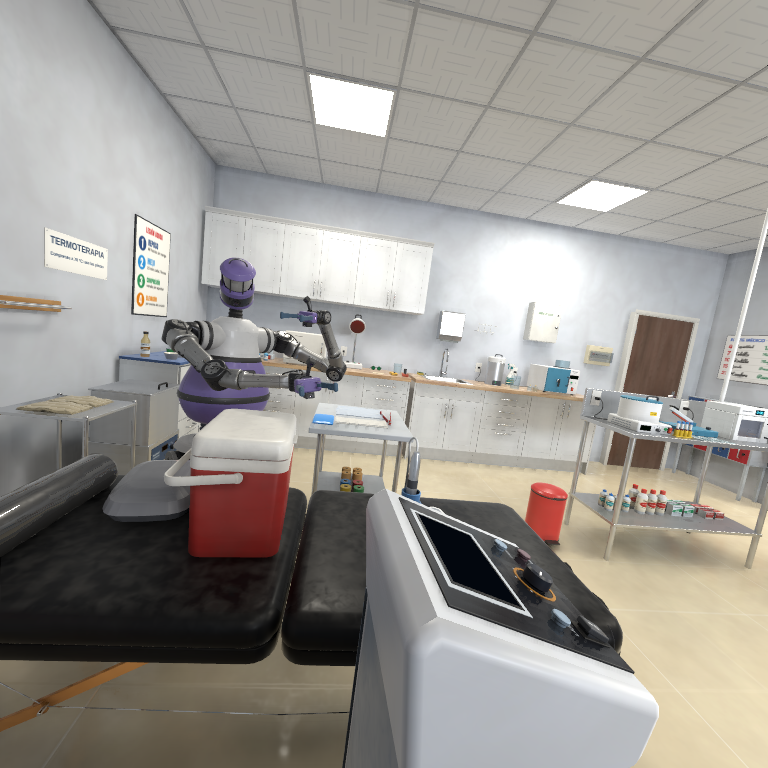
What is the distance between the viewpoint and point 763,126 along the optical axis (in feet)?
7.500

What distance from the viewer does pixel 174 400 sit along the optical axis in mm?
2392

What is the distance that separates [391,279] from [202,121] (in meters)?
2.157

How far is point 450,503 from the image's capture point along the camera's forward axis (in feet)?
4.992

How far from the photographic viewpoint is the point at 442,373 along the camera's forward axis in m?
4.422

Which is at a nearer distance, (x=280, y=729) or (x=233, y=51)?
(x=280, y=729)

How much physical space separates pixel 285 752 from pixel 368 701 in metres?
0.929

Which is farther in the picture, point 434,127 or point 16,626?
point 434,127

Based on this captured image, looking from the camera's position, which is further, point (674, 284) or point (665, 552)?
point (674, 284)

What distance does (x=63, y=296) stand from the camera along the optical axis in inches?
80.45

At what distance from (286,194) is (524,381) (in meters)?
3.629

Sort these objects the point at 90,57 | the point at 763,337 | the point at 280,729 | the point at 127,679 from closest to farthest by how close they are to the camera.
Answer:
1. the point at 280,729
2. the point at 127,679
3. the point at 90,57
4. the point at 763,337

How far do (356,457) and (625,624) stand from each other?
8.424 ft

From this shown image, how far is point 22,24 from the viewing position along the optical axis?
5.368 feet

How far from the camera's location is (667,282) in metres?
4.645

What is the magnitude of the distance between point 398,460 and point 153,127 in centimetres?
306.7

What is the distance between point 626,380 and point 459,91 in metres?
3.983

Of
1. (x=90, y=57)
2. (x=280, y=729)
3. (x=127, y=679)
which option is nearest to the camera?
(x=280, y=729)

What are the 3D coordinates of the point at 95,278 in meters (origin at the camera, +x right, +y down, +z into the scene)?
(-1.829, -0.669, 2.282)

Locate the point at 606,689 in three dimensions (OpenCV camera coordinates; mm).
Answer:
(225, 310, 365)

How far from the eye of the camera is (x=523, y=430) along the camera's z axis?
4107 millimetres

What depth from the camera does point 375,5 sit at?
1.792 metres

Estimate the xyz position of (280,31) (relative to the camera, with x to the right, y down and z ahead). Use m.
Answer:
(-0.583, -1.984, 2.026)
